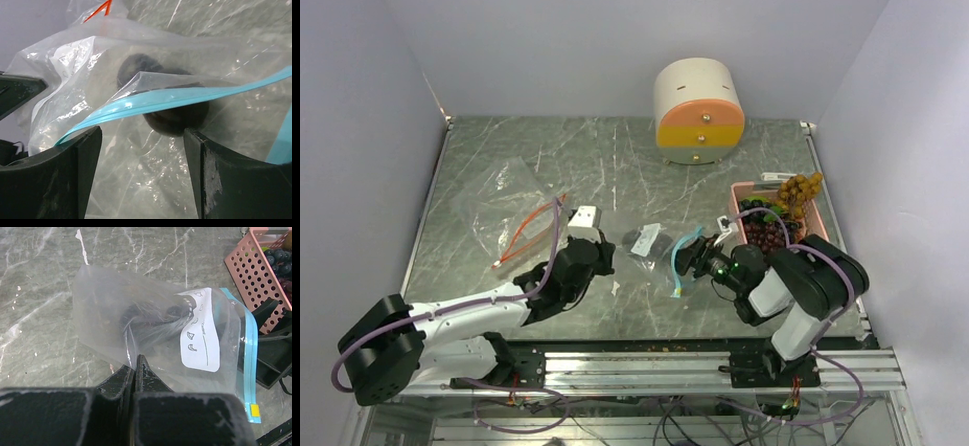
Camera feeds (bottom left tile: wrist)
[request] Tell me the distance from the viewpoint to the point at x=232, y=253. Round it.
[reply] About 39 cm from the camera.
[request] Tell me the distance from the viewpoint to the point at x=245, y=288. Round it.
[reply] About 39 cm from the camera.
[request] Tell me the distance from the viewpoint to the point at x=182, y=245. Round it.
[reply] About 38 cm from the camera.
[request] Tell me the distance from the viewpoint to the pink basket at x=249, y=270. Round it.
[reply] About 37 cm from the camera.
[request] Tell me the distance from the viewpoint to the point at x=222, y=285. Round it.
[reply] About 39 cm from the camera.
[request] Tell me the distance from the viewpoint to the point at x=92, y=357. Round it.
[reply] About 25 cm from the camera.
